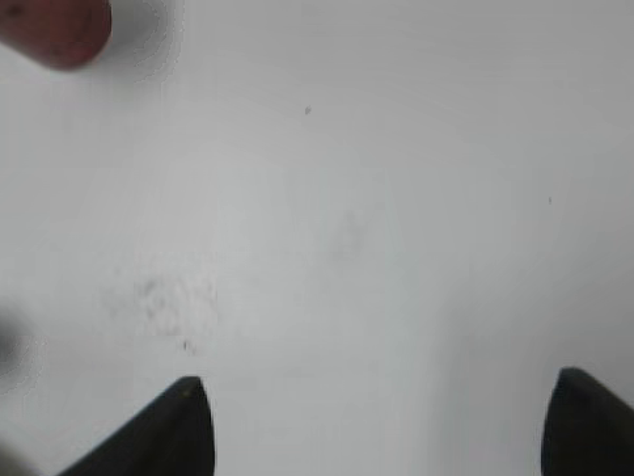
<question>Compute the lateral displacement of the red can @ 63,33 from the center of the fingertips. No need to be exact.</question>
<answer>Roughly 0.16m left.</answer>
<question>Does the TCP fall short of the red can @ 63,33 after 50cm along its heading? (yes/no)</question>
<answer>no</answer>
